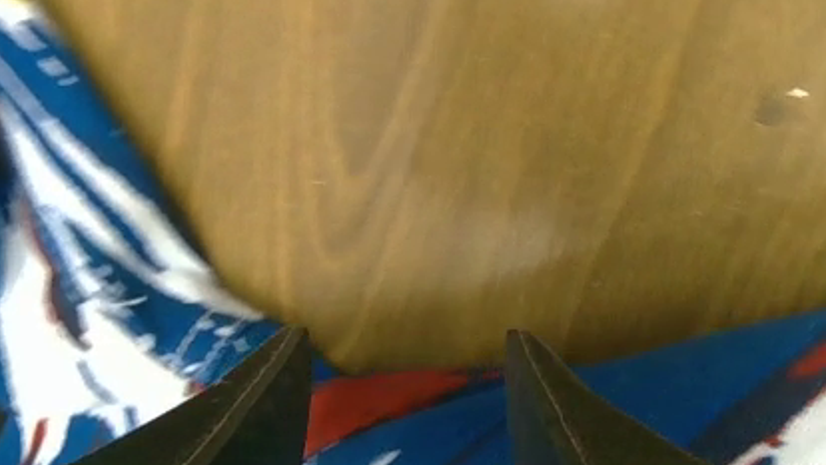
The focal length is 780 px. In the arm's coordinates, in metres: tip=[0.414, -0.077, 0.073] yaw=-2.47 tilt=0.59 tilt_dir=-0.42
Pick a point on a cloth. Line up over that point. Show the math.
Cloth: at (10, 304)
Going straight down, the gripper lands at: (477, 251)
Error right in the image ≈ -0.125 m
Error up in the image ≈ -0.019 m
Image right, in the arm's axes = (cos(yaw), sin(yaw)) = (cos(-2.47), sin(-2.47)) = (-0.783, -0.622)
Image up, in the arm's axes = (-sin(yaw), cos(yaw)) = (0.622, -0.783)
Move = error right × image right + error up × image up = -0.125 × (-0.783, -0.622) + (-0.019) × (0.622, -0.783) = (0.086, 0.093) m
New position = tip + move = (0.414, -0.077) + (0.086, 0.093) = (0.500, 0.016) m
Length of the move = √(0.086² + 0.093²) = 0.127 m
Already lined up (within 0.02 m)? 0.127 ≥ 0.02, so no
